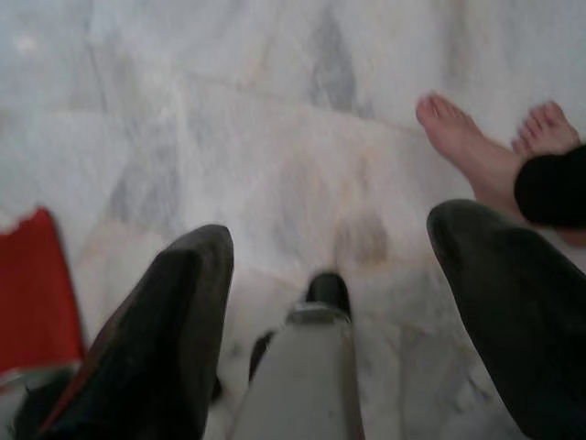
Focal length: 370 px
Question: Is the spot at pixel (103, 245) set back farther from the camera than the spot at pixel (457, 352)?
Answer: Yes

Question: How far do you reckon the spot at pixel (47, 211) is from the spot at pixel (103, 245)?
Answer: It's about 134 mm.

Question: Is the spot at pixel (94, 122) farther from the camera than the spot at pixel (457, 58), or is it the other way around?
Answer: That would be the spot at pixel (94, 122).

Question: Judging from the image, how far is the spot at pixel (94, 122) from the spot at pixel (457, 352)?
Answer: Straight line: 799 mm.

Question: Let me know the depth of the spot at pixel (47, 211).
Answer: It's 727 mm away.

